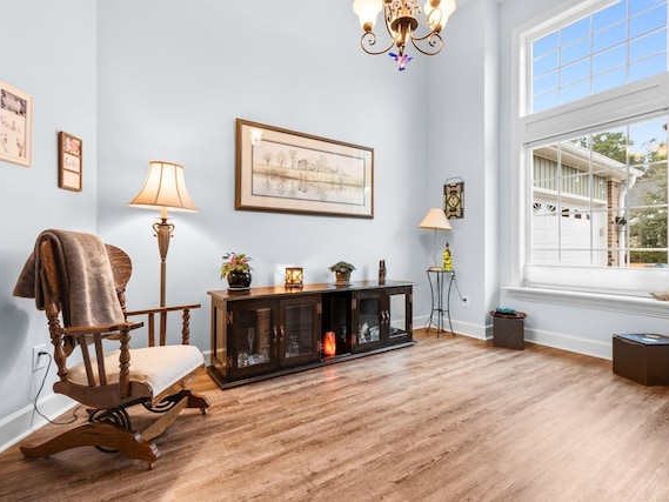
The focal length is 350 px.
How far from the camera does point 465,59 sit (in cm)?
410

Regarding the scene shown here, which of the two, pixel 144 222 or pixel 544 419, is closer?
pixel 544 419

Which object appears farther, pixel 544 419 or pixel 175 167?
pixel 175 167

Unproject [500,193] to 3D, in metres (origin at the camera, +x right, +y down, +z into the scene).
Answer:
(1.96, -0.68, 4.05)

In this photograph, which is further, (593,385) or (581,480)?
(593,385)

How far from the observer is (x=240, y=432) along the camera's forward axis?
1959 mm

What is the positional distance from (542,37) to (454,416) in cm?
410

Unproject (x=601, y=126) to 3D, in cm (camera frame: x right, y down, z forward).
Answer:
(261, -122, 331)

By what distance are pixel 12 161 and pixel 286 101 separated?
2.22 m

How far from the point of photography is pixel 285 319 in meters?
2.84

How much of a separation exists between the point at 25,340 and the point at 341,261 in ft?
8.36

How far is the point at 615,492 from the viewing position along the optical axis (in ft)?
4.66

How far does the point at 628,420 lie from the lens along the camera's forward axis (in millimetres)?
2017

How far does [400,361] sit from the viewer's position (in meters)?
3.15

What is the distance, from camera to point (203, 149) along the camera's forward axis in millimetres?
3025

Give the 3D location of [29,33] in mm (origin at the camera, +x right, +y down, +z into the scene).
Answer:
(-1673, -1198, 1974)

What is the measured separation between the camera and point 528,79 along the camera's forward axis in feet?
12.8

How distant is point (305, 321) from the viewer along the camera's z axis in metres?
2.97

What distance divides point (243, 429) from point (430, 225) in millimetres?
2870

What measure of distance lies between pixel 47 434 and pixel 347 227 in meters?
2.86

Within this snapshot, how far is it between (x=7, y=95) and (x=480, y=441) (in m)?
3.02

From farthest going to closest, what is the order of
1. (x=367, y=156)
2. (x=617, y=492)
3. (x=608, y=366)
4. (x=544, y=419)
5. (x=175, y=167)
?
(x=367, y=156), (x=608, y=366), (x=175, y=167), (x=544, y=419), (x=617, y=492)

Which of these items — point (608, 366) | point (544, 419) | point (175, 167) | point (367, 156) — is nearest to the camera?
point (544, 419)
